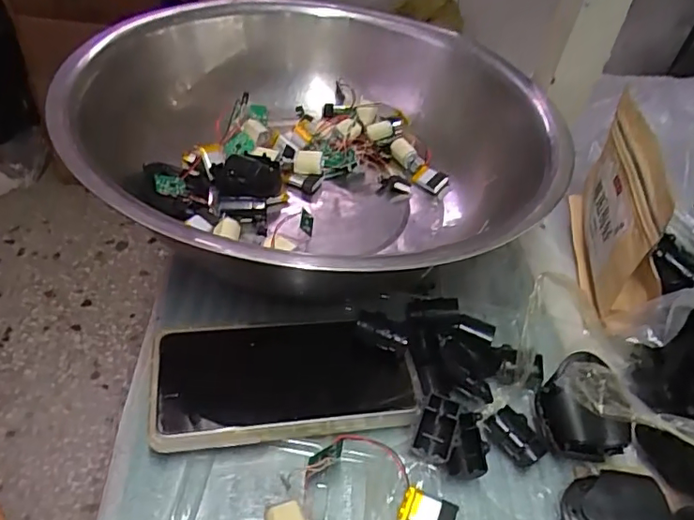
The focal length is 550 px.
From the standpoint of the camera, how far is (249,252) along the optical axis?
11.32 inches

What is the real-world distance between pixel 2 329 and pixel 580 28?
50.69 inches

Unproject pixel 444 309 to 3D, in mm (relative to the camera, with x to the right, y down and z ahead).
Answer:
(73, 37, 410)

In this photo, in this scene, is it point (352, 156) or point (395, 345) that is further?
point (352, 156)

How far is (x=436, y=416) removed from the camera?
0.336m

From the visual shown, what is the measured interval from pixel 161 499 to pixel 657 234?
0.344 metres

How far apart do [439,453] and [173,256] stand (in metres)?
0.223

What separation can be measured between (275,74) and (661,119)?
1.213 ft

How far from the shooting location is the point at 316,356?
0.365 m

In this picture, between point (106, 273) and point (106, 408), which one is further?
point (106, 273)

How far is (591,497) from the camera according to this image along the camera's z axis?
317 millimetres

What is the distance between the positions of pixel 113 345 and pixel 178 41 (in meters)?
0.906

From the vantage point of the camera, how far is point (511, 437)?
1.164 feet

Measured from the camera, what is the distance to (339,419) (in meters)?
0.328

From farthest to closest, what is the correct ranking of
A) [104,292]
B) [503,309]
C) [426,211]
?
[104,292] → [426,211] → [503,309]

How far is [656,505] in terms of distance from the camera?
1.022 ft

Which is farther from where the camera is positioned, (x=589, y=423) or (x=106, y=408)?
(x=106, y=408)

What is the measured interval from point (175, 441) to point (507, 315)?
0.259m

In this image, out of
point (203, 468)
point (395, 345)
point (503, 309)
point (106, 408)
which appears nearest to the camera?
point (203, 468)

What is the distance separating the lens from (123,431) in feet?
1.048

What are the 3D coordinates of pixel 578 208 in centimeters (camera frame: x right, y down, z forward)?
(22.1, -4.9, 52.3)

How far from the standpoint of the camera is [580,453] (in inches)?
13.24

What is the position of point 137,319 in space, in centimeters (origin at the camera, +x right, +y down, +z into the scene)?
(-49.1, 14.1, 128.5)
